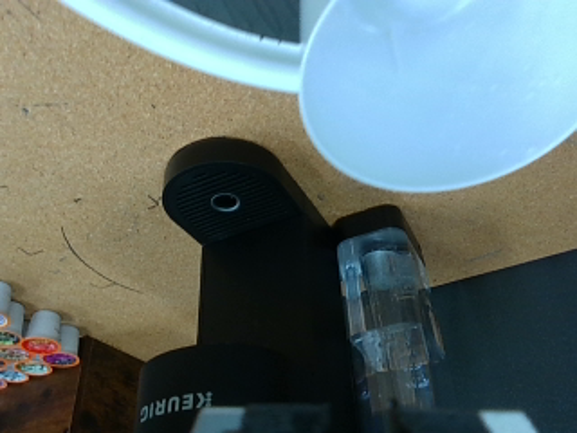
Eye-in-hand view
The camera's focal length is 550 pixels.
Query: When you look at this photo, can you tell me which of the two, the point at (134, 405) or the point at (516, 314), is positioned farther away from the camera that took it?
Result: The point at (134, 405) is the more distant one.
Query: Which sits in front relative to the camera, the point at (449, 233) or the point at (352, 354)?
Result: The point at (352, 354) is in front.
Query: Which of the point at (103, 383) and the point at (561, 103) is the camera farther from?
Result: The point at (103, 383) is the more distant one.
